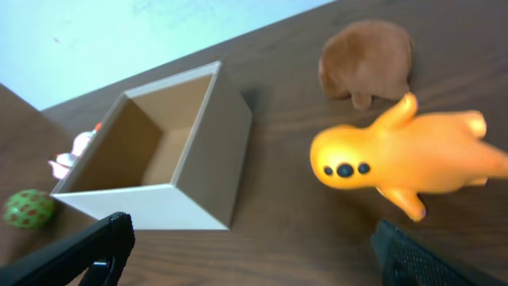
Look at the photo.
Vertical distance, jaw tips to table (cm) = 16.2
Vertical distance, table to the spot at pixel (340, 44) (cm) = 7.4
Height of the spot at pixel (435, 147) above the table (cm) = 6.1
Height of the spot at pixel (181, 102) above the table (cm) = 5.6
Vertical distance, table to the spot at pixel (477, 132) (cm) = 5.0
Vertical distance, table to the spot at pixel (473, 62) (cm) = 0.0
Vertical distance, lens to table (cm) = 24.8
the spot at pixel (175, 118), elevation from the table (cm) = 2.9
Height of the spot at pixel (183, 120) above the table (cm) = 2.0
